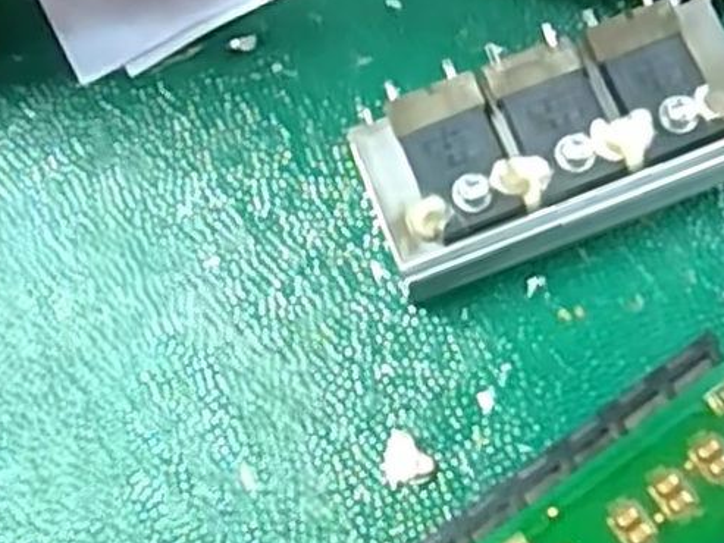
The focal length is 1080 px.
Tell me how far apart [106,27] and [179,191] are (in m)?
0.036

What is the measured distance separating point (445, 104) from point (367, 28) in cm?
3.1

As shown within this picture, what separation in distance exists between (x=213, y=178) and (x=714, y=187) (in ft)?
0.302

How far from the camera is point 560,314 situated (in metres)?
0.189

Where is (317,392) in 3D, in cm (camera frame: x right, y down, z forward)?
(-0.7, 2.1, 19.2)

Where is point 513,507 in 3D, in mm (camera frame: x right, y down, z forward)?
(21, 32, 149)

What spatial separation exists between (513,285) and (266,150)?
0.172 feet

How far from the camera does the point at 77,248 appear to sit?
0.662ft

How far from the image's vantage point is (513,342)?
188mm

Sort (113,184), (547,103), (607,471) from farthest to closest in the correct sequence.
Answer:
(113,184)
(547,103)
(607,471)

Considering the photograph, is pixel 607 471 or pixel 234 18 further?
pixel 234 18

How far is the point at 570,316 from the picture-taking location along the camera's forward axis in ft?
0.618

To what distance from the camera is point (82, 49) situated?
0.209 meters

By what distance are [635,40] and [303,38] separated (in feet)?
0.207

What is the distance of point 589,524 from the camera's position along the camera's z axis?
14.7cm

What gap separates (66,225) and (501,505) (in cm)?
9.9

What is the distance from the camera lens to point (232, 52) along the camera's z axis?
0.208m

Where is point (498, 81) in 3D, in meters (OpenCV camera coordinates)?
(0.024, -0.033, 0.185)

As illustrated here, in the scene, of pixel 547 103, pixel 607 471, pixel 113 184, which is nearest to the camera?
pixel 607 471

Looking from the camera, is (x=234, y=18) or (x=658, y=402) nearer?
(x=658, y=402)

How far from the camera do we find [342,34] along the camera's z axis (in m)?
0.207

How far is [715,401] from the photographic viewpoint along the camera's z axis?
5.91 inches
